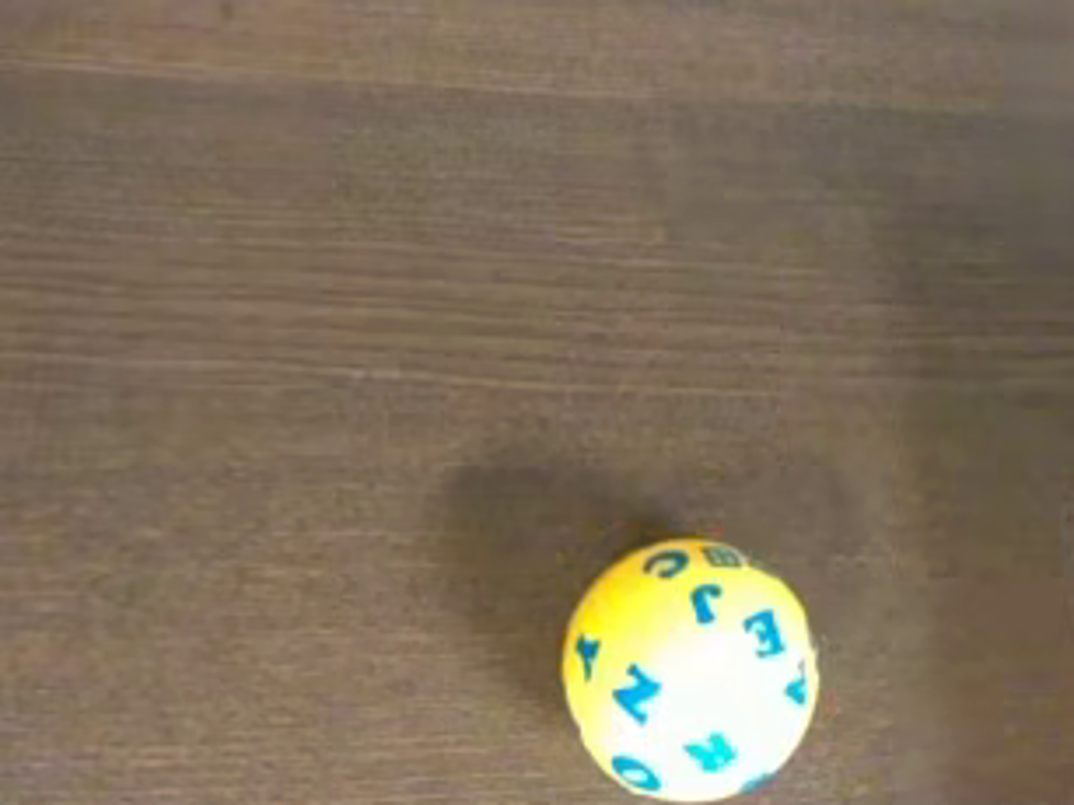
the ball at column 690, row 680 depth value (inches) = 10.6
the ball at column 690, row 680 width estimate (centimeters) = 6.2
